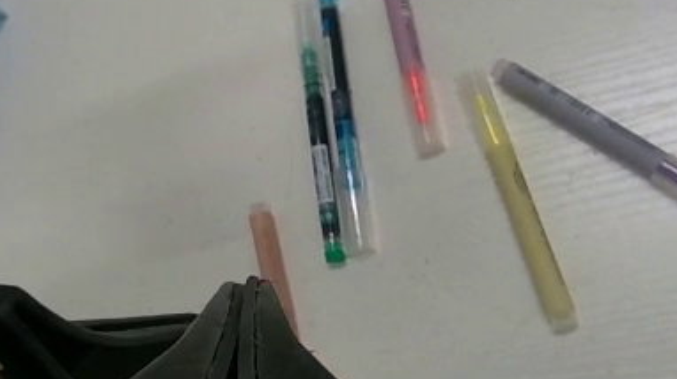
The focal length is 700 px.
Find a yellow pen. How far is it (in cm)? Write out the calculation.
Location: (475, 92)
Opposite edges: (468, 73), (568, 330)
Size in pixels = sqrt((568 - 468)^2 + (330 - 73)^2) = 276 px
True size ≈ 11.9 cm
Depth = focal length * true size / size in pixels = 700 * 11.9 / 276 = 30.2 cm
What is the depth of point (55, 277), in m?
0.431
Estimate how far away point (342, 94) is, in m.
0.348
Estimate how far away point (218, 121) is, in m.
0.391
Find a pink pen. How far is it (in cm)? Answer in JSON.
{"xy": [417, 84], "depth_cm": 32.9}
